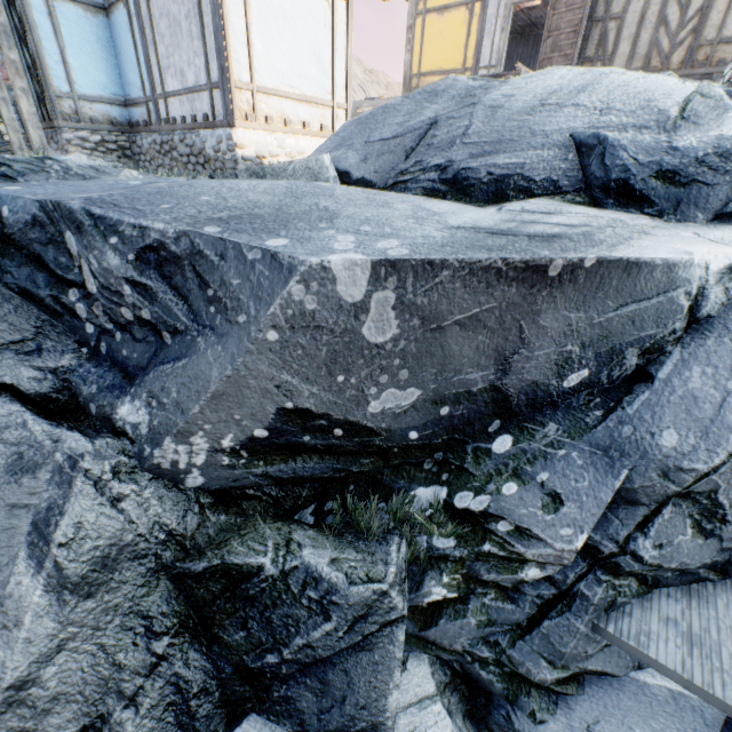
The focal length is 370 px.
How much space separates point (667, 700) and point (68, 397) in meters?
5.96

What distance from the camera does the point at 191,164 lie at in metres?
7.61

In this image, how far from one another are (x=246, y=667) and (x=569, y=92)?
629 cm

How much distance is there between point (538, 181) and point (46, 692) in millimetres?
5400

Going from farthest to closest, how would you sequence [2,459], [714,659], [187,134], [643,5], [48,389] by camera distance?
[643,5], [187,134], [714,659], [48,389], [2,459]

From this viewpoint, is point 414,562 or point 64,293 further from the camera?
point 414,562

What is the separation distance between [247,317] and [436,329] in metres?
1.17

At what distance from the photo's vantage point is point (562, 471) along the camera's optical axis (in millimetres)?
2863

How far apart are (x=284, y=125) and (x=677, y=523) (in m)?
8.54

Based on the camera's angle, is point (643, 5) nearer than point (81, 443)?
No

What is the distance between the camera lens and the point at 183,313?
2.25 metres

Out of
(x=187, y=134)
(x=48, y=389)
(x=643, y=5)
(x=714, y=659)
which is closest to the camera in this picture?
(x=48, y=389)

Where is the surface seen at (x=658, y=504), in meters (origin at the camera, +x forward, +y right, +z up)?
(2.86, 2.28, -1.08)

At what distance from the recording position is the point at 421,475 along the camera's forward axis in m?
3.26

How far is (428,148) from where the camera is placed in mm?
4199

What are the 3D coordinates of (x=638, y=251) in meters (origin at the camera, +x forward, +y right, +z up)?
(2.45, 1.83, 0.77)

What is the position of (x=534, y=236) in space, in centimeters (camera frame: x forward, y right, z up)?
(253, 116, 90)

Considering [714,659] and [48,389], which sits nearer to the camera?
[48,389]

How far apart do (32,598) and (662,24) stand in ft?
52.6

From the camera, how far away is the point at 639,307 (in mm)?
2590

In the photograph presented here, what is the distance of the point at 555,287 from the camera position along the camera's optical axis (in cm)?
235

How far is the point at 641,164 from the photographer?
3275 millimetres

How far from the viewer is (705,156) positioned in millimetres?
3182
